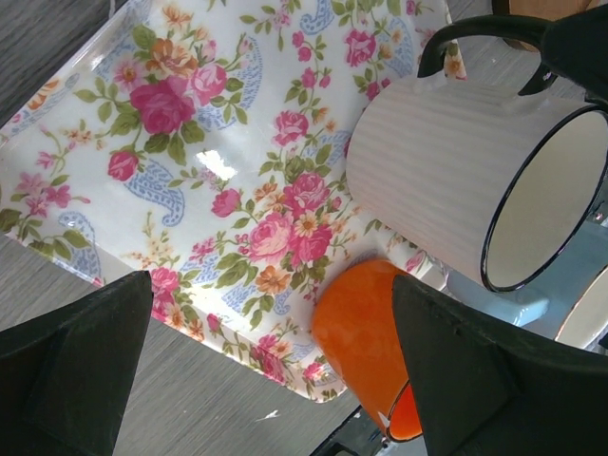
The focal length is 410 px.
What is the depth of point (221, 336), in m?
0.240
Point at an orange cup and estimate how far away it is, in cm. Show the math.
Position in the image: (353, 332)
Edge pixels: (355, 266), (370, 415)
Span in pixels = √((370 − 355)² + (415 − 266)²) = 150 px
Actual span ≈ 9.2 cm
Depth = focal length × actual span ÷ span in pixels = 410 × 9.2 ÷ 150 = 25.1 cm
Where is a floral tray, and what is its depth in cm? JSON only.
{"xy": [161, 168], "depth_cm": 18.2}
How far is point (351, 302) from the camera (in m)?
0.259
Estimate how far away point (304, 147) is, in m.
0.216
